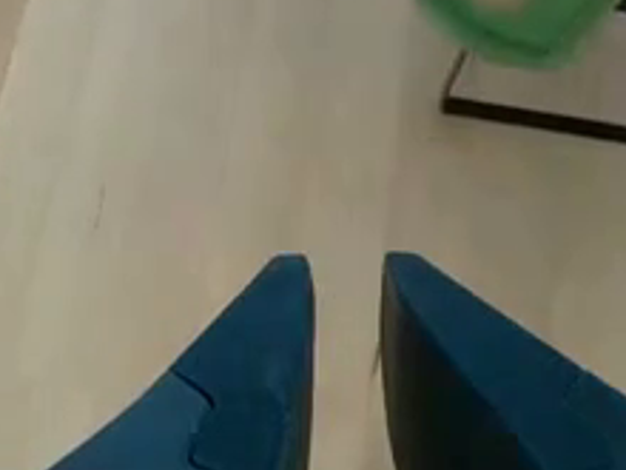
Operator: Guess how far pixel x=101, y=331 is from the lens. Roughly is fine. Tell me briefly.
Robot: Approximately 500 mm.
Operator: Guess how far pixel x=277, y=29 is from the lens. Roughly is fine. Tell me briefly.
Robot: Approximately 555 mm.
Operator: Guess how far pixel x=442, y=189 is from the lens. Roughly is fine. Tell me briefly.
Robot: Approximately 534 mm.
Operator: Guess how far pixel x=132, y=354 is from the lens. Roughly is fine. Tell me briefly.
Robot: Approximately 497 mm.
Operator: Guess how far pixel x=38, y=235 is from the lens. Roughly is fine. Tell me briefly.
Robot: Approximately 512 mm.
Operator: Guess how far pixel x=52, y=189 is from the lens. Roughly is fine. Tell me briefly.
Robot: Approximately 519 mm.
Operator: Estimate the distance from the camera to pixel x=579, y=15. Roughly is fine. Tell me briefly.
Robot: Around 292 mm.
